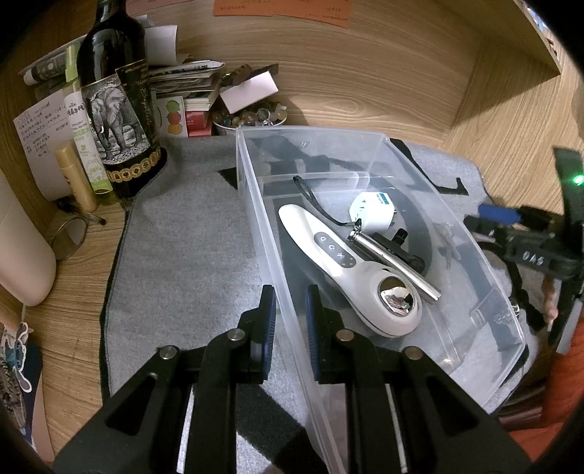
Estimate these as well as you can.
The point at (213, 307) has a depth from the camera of six inches.
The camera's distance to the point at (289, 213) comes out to eight inches.
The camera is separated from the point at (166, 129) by nine inches.
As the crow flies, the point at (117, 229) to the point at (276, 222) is seven inches.
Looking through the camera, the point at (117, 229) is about eight inches away.
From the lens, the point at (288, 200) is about nine inches away.
